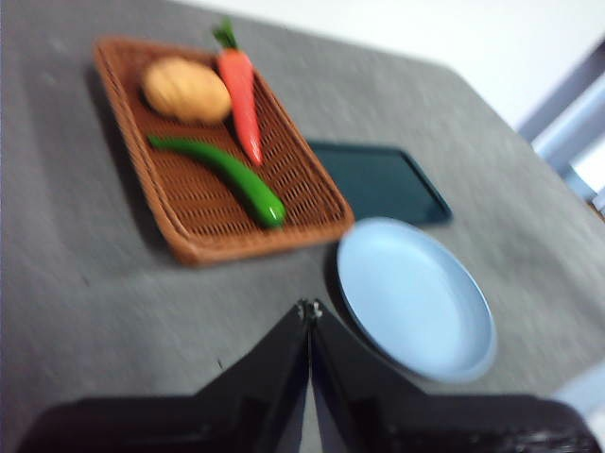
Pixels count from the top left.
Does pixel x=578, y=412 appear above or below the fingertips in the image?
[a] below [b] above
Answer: a
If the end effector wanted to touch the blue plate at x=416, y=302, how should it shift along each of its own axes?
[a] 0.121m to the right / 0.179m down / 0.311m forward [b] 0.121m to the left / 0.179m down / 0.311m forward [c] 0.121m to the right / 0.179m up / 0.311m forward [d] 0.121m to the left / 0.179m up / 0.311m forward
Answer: a
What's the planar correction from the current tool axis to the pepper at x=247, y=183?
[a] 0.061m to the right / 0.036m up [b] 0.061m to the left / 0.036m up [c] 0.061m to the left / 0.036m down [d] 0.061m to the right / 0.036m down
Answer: c
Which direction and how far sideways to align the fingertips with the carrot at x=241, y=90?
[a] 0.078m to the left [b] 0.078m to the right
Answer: a
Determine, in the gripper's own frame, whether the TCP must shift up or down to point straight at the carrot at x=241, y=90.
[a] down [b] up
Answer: b
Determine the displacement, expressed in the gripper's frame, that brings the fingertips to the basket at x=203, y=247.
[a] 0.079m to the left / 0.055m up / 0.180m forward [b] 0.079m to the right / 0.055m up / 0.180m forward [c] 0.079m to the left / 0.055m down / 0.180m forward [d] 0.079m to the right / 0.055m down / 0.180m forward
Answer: c
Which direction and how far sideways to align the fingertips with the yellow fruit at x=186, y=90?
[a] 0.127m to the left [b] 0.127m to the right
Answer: a
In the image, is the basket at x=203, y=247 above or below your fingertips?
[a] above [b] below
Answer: a
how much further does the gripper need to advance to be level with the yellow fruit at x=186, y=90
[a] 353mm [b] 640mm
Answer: a
